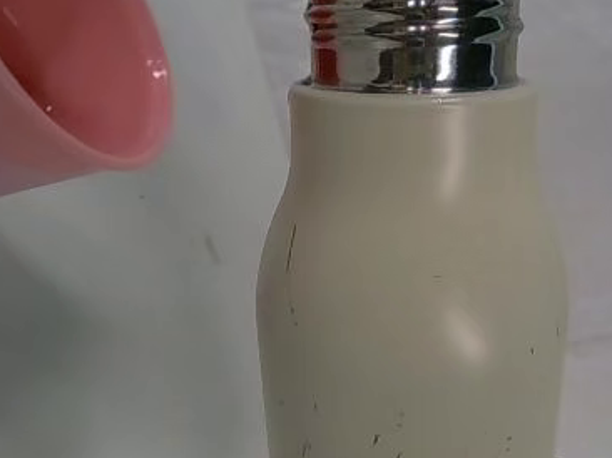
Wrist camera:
Prompt: Need depth of point (x=199, y=218) from the camera. A rough figure will do.
Response: The camera's distance to point (x=199, y=218) comes out to 13 inches.

Prompt: Work out how far point (x=159, y=271) is from the camera's viewpoint. A rough figure will do.
Response: Point (x=159, y=271) sits 11 inches from the camera.

Prompt: In this picture, how far from the camera is point (x=77, y=390)? A rough figure will do.
Response: From the lens, point (x=77, y=390) is about 9 inches away.

